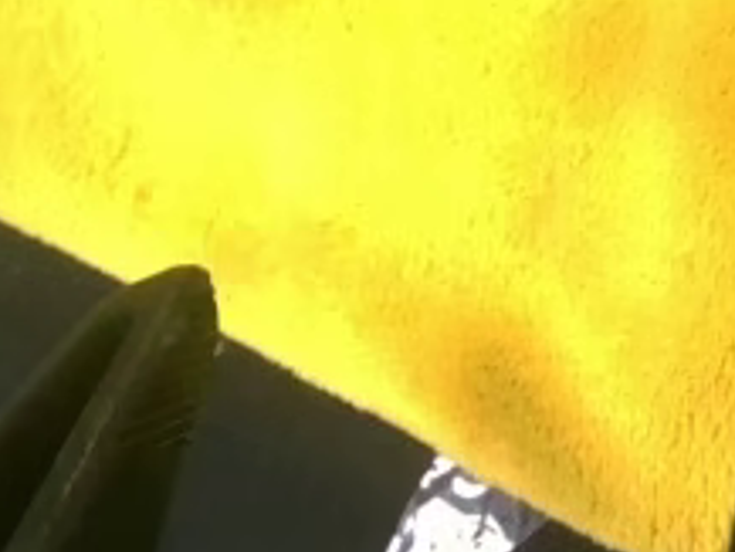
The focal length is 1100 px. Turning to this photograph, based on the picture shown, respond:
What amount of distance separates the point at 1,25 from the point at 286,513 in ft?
0.31

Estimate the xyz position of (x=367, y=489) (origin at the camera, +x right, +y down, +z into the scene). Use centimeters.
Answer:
(0.0, 3.6, 18.5)

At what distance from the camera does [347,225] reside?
0.556ft

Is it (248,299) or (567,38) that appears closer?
(567,38)

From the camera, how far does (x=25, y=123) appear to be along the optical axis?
19.9cm

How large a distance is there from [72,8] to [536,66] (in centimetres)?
8.2

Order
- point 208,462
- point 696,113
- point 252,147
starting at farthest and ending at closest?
point 208,462 → point 252,147 → point 696,113

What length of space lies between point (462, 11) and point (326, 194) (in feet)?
0.12

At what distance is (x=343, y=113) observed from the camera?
16.7 cm

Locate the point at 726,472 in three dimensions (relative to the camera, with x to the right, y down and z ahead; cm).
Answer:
(4.8, 2.6, 14.0)

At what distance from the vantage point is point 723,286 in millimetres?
138

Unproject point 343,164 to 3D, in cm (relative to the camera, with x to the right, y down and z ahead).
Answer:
(-0.3, -1.6, 16.8)

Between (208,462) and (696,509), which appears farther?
(208,462)

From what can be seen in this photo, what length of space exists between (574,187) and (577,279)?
0.041 feet

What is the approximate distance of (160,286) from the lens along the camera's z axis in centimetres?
12.0

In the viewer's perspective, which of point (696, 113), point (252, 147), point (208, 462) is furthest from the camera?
point (208, 462)

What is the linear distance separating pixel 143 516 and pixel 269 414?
0.289 ft

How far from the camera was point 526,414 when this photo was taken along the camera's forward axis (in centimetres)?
15.7

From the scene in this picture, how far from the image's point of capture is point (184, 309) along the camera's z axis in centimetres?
11.8

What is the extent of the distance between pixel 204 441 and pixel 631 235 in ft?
0.30

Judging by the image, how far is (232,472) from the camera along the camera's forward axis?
200 mm

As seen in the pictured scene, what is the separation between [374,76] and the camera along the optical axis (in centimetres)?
16.3

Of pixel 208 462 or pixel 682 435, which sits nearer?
pixel 682 435
